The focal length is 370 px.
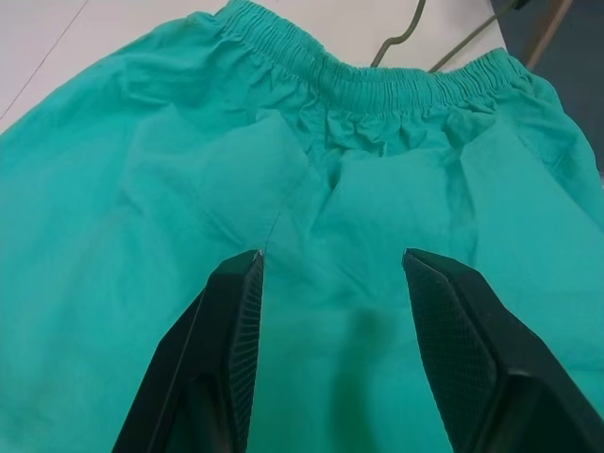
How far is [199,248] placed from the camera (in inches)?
5.70

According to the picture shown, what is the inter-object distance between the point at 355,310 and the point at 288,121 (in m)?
0.111

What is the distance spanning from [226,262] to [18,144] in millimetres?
158

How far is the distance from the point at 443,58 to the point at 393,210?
152mm

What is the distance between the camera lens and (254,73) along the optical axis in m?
0.202

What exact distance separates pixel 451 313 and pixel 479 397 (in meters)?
0.016

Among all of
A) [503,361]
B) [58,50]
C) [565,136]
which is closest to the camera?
[503,361]

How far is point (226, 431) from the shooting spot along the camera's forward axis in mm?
65

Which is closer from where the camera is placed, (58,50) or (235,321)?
(235,321)

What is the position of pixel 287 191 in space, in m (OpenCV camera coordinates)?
(-0.006, -0.016, 0.160)

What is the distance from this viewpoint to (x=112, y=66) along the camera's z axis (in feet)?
0.611

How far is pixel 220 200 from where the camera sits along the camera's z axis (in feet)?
0.503

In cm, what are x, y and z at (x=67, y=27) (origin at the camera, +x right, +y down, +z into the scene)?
(-20.1, -17.2, 31.3)

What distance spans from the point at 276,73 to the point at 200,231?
4.31 inches

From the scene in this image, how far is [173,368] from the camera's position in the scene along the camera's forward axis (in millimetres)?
62

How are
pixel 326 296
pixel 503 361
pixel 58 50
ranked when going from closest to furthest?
pixel 503 361, pixel 326 296, pixel 58 50

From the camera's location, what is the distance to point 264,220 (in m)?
0.149

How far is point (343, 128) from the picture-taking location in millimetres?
195

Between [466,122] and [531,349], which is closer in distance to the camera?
[531,349]

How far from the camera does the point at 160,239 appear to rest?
5.83 inches

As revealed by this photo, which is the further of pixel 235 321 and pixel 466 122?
pixel 466 122

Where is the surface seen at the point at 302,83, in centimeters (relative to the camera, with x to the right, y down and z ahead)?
(0.0, -8.0, 20.6)

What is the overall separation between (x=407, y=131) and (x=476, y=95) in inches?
1.52
